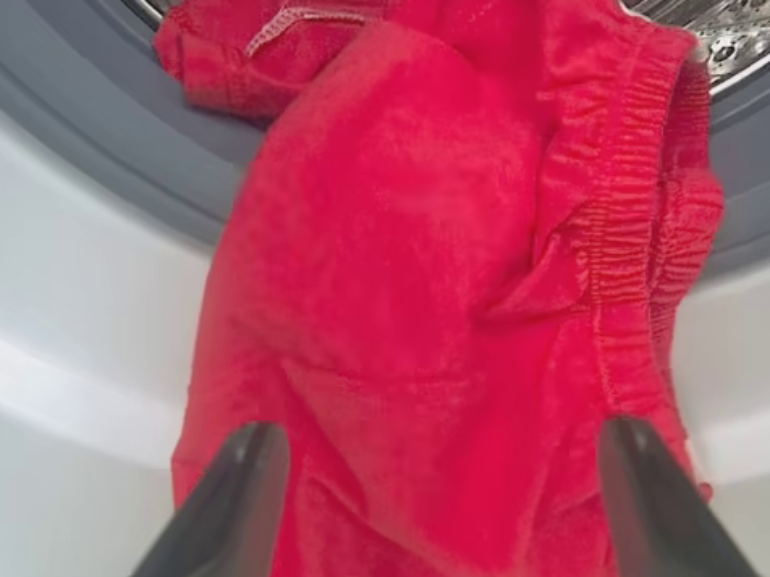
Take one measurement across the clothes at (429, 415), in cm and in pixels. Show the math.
True size ≈ 13.4 cm
Edge pixels: (183, 425), (677, 406)
Size in pixels = √((677 - 183)² + (425 - 406)²) = 494 px
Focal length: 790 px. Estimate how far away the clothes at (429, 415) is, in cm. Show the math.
Depth = focal length × true size / size in pixels = 790 × 13.4 / 494 = 21.4 cm
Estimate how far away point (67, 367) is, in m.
0.262
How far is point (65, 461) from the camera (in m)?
0.274
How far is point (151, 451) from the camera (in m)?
0.275
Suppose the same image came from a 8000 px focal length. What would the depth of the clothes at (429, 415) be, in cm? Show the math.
Depth = focal length × true size / size in pixels = 8000 × 13.4 / 494 = 217.0 cm
